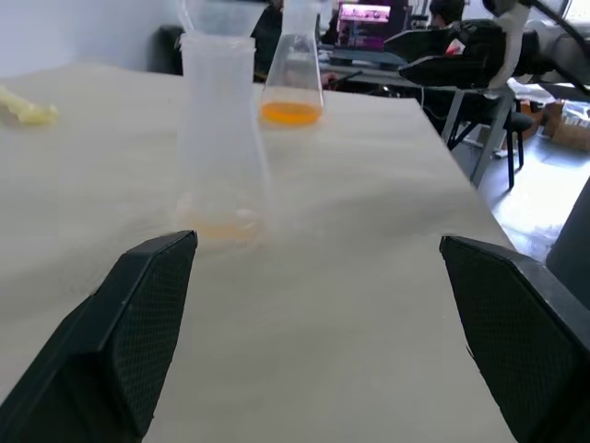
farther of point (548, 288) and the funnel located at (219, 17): funnel located at (219, 17)
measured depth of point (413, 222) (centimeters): 30.6
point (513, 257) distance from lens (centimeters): 7.4
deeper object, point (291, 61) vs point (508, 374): point (291, 61)
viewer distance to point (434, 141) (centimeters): 52.8
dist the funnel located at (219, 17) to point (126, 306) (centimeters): 19.2
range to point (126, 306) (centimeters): 6.2
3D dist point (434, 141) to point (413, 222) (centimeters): 27.3
